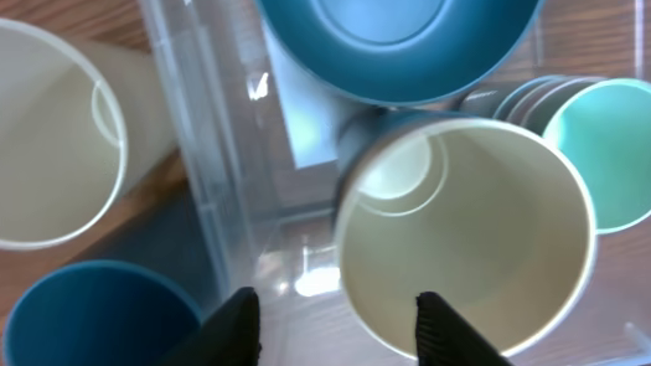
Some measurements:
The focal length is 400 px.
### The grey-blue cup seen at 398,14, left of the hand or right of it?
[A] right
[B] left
A

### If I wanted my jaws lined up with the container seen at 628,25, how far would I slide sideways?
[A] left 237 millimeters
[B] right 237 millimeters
B

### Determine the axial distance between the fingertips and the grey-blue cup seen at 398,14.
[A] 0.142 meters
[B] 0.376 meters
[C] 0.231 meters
C

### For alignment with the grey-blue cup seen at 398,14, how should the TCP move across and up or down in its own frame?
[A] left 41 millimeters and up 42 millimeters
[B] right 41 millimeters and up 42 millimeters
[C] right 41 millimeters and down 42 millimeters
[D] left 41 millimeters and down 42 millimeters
B

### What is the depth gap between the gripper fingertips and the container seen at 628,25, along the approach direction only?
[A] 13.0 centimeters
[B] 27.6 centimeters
B

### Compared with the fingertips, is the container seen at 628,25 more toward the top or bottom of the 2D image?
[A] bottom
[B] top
B

